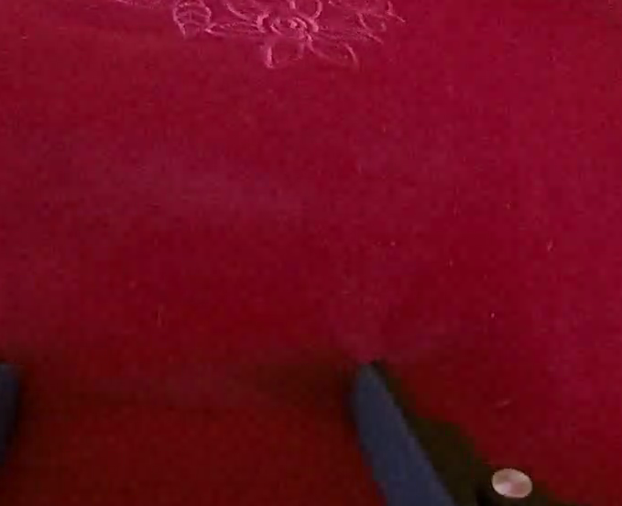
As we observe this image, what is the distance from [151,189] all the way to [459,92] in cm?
11.7

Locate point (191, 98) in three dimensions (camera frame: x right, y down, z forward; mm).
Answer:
(-31, -41, 142)

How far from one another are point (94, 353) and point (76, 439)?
0.059 feet

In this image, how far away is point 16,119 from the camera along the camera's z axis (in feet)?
0.403

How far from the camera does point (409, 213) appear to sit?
150 millimetres

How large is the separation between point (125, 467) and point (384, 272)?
2.94 inches

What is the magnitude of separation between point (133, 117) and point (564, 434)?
0.442 ft

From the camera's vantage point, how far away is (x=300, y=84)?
0.529 ft

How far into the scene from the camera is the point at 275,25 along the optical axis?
17.4 cm

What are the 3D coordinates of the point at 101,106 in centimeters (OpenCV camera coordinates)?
(-5.2, -3.7, 13.2)

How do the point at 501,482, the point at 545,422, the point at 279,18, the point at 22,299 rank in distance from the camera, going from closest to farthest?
the point at 501,482, the point at 22,299, the point at 545,422, the point at 279,18

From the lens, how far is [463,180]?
0.165 meters

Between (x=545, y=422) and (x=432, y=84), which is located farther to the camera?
(x=432, y=84)

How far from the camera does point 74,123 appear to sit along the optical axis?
0.418 feet

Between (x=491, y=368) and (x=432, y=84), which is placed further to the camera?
(x=432, y=84)

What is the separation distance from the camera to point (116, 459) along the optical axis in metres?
0.094

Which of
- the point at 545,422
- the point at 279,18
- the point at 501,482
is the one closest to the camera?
the point at 501,482

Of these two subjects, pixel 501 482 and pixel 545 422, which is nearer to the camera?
pixel 501 482

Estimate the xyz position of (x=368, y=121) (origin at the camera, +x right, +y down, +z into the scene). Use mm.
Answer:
(18, -38, 163)

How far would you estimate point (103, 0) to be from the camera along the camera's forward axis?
0.156 metres

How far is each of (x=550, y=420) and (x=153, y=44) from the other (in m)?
0.148

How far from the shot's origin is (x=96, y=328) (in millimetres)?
107

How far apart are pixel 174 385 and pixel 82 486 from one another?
0.089 ft
